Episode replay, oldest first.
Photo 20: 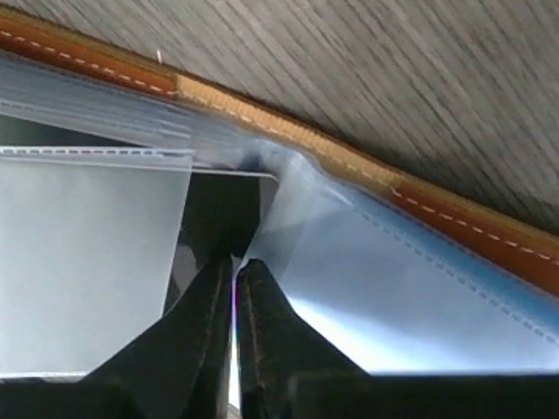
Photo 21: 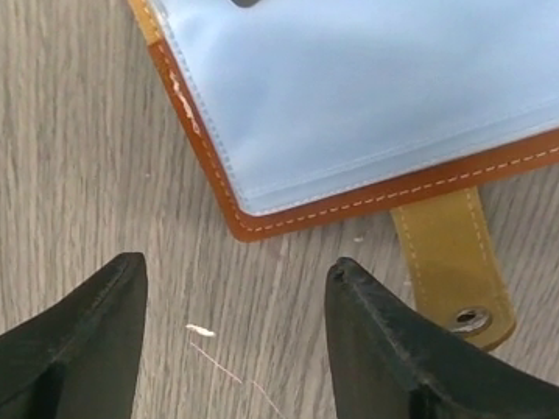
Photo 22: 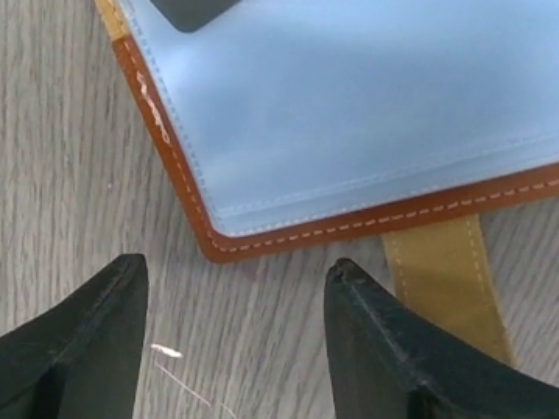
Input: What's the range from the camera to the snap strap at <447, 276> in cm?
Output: About 15.3cm.
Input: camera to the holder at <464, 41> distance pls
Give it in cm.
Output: Roughly 12.0cm.
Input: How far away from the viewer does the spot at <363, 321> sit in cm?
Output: It's 10.3cm away.
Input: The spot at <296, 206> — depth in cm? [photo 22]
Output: 14.0cm, roughly.
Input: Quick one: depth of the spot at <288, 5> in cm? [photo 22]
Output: Close to 11.6cm.
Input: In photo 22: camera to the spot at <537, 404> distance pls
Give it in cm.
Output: 7.4cm, roughly.
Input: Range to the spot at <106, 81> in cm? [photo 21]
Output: The spot at <106, 81> sits about 16.0cm away.
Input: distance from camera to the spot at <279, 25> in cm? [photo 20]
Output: Around 10.7cm.
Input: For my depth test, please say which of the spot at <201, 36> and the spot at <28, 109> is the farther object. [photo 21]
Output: The spot at <28, 109> lies farther out.
